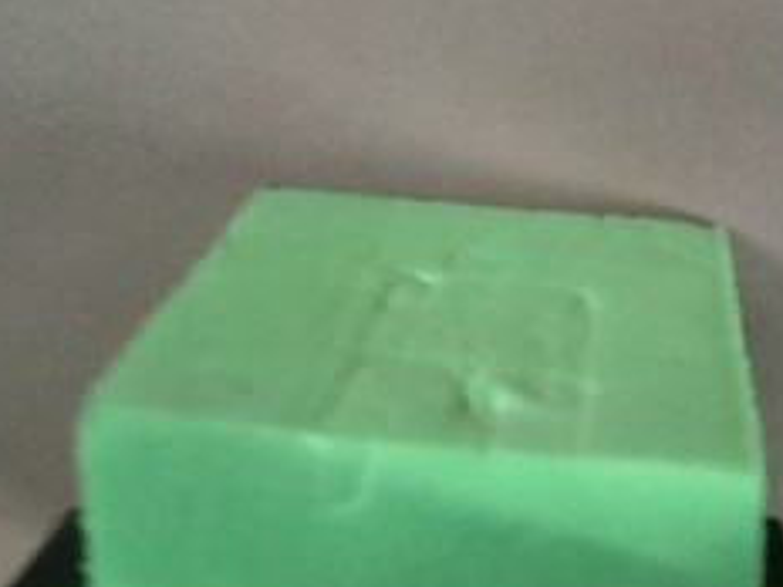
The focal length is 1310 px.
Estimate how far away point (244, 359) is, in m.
0.119
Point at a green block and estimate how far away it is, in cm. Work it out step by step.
Pixel: (423, 477)
Endpoints: (89, 549), (761, 549)
Apparent span = 761 - 89 = 672 px
Actual span ≈ 5.7 cm
Depth = focal length × actual span / apparent span = 1310 × 5.7 / 672 = 11.1 cm
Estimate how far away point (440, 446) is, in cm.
10.7
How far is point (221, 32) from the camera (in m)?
0.164
